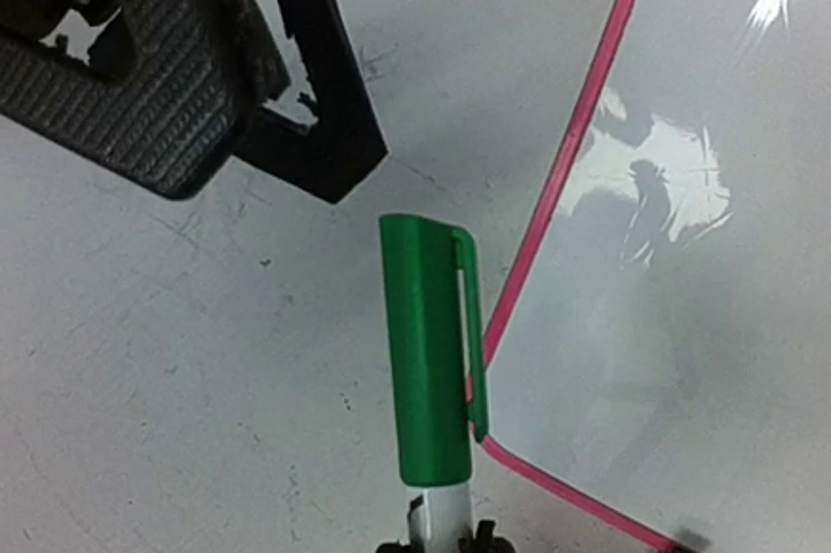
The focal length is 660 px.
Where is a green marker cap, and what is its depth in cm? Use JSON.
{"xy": [426, 253], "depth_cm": 10.0}
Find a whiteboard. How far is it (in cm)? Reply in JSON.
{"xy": [782, 310], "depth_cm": 18.4}
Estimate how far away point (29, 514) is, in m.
0.232
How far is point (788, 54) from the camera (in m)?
0.171
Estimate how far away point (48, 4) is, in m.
0.115
